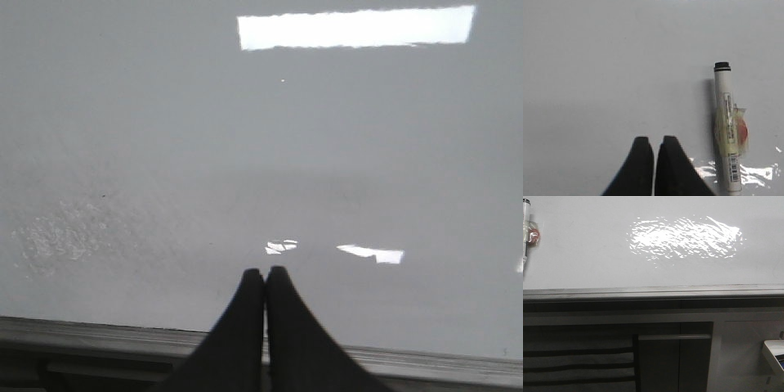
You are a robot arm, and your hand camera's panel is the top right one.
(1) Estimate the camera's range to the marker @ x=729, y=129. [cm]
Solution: The marker @ x=729, y=129 lies at roughly 32.7 cm from the camera.
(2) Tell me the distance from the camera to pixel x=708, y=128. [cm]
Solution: The depth of pixel x=708, y=128 is 35.1 cm.
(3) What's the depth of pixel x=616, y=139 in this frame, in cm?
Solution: The photo places pixel x=616, y=139 at a depth of 34.6 cm.
